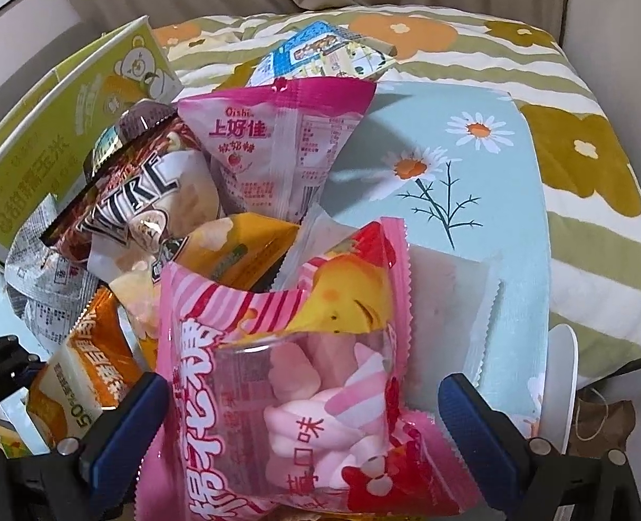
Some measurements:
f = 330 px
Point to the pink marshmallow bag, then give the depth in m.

[290, 400], 0.082 metres

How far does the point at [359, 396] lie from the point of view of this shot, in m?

0.083 metres

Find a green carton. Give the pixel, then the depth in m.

[53, 136], 0.199 metres

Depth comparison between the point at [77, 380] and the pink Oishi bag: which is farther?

the pink Oishi bag

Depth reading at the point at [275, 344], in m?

0.085 metres

